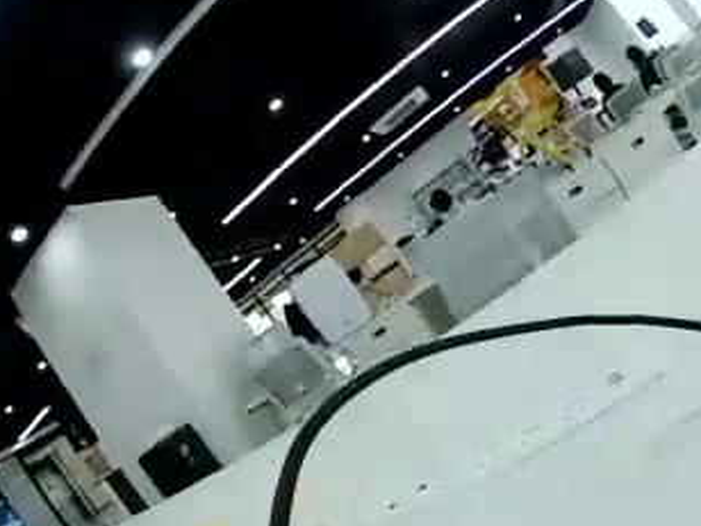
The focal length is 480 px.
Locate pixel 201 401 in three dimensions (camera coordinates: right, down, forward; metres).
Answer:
(-0.882, 0.831, 2.692)

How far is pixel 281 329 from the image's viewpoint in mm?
2737

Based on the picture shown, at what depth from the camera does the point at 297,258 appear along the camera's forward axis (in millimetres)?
4806

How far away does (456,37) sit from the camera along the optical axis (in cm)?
495.1

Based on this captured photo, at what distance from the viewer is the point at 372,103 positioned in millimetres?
4987

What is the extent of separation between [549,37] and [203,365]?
5.657 meters

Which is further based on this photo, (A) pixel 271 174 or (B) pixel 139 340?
(A) pixel 271 174

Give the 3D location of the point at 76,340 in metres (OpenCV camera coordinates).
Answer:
(-1.852, 0.506, 2.858)

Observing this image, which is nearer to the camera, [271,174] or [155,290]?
[155,290]

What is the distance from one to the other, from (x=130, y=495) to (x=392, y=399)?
3.243 meters

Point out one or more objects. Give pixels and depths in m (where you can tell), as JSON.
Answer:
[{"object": "socket strip", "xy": [558, 413], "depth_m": 0.368}, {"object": "black data cable", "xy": [563, 324]}]

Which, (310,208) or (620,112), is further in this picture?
(310,208)

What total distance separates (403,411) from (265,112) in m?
4.159

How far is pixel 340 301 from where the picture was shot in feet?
8.066

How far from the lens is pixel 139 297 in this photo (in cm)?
281.7

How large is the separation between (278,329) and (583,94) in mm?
4140

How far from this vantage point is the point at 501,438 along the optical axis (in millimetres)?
401

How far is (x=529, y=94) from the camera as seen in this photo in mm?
2296
